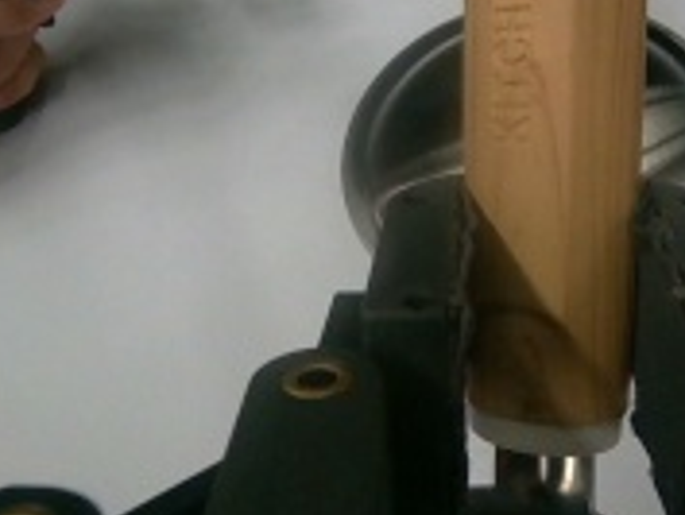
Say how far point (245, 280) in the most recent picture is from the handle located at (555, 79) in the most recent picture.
~233 mm

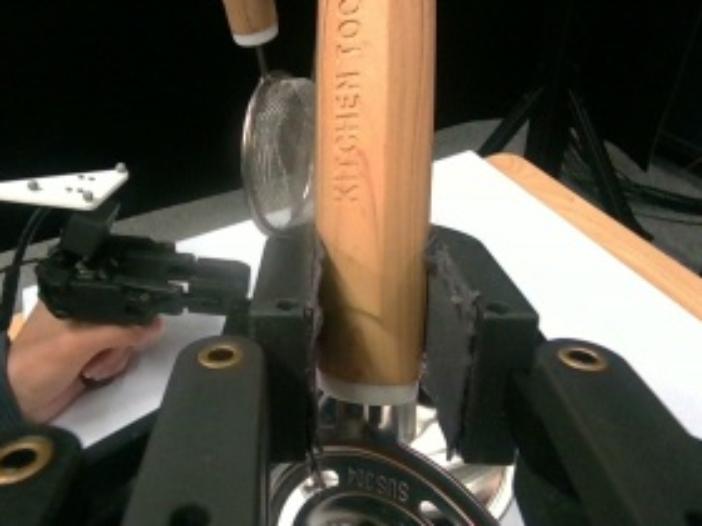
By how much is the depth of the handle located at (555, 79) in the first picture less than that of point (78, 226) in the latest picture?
247 mm

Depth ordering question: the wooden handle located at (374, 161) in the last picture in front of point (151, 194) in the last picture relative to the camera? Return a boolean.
True

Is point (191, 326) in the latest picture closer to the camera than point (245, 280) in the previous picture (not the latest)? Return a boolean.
False

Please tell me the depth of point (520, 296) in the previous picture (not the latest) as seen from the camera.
~97 mm

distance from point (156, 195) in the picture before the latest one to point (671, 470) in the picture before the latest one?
~291 mm

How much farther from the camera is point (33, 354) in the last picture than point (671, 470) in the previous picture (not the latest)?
273 mm

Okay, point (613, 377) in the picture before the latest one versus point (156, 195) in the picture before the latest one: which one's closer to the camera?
Point (613, 377) in the picture before the latest one

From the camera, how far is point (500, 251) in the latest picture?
~509 mm

